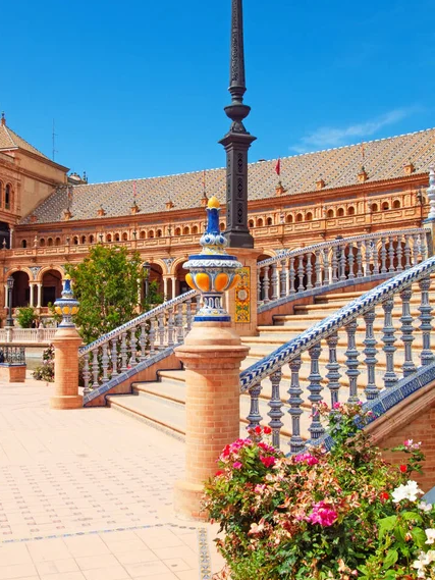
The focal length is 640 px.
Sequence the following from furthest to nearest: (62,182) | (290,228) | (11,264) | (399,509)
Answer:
(62,182) → (11,264) → (290,228) → (399,509)

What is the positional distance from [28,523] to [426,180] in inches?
1642

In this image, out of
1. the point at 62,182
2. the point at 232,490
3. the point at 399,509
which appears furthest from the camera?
the point at 62,182

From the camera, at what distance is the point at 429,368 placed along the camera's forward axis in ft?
18.0

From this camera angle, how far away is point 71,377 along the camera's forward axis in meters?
11.7

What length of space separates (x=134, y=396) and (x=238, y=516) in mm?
8158

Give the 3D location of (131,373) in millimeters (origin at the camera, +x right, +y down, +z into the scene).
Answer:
(-1593, 1555, 12000)

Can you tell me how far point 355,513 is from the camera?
3038 mm

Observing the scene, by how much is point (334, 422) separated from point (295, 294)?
7720mm

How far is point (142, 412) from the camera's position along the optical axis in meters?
9.69

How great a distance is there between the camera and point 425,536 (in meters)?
2.57

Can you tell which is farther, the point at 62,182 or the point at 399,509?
the point at 62,182

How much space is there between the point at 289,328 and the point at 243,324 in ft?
2.95

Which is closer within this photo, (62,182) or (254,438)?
(254,438)

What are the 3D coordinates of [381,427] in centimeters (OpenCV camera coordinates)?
(132, 111, 521)

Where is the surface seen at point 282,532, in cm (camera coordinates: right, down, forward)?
(30, 112, 298)

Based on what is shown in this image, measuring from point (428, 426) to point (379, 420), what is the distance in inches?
19.8

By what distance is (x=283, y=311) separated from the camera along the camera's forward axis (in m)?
11.8

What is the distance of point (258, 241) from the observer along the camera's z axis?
4786cm

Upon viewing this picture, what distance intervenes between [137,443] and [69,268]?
11357 millimetres

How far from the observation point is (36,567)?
161 inches

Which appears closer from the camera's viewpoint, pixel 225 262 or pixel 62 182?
pixel 225 262

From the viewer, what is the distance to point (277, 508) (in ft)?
11.2
